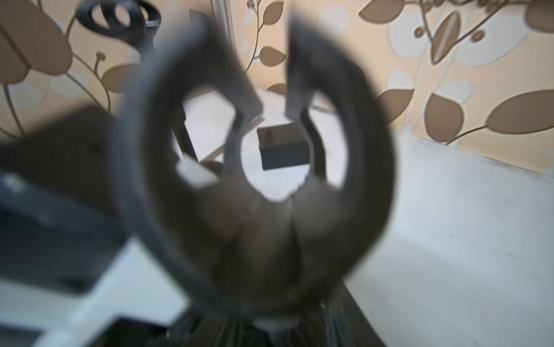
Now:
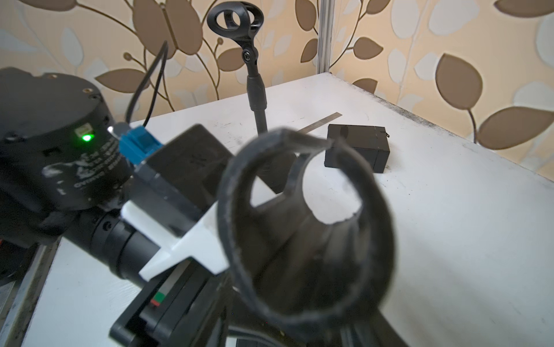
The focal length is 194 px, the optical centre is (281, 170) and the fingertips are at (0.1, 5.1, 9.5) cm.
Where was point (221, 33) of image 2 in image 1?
[103, 33]
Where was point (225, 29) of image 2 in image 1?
[107, 29]
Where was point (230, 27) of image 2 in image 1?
[115, 27]
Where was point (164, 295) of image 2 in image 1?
out of view
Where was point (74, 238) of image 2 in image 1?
out of view
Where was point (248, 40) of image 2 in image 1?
[144, 39]
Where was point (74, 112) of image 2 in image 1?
out of view
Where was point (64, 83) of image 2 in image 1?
out of view
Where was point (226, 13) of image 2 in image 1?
[106, 8]
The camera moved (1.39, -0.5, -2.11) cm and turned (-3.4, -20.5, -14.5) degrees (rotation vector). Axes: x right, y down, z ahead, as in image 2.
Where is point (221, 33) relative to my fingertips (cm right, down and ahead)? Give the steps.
Match in image 1: (103, 33)
Lens distortion: small, but non-square pixels can throw off triangulation
Depth by eye ≈ 22.7 cm
Right of the camera ≈ -7.0 cm
Down from the camera ≈ -14.9 cm
From the fingertips = (right, down, depth) - fingertips = (-7.0, -14.9, 22.7) - (0.1, 5.1, 9.5) = (-7.1, -20.0, 13.2) cm
If I closed now, would that point be between the fingertips? no
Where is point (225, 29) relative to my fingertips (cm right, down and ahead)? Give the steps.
Match in image 1: (107, 29)
Lens distortion: small, but non-square pixels can throw off triangulation
Depth by eye ≈ 22.3 cm
Right of the camera ≈ -6.5 cm
Down from the camera ≈ -15.0 cm
From the fingertips = (right, down, depth) - fingertips = (-6.5, -15.0, 22.3) - (0.1, 5.1, 9.5) = (-6.6, -20.1, 12.8) cm
If I closed now, would that point be between the fingertips? no
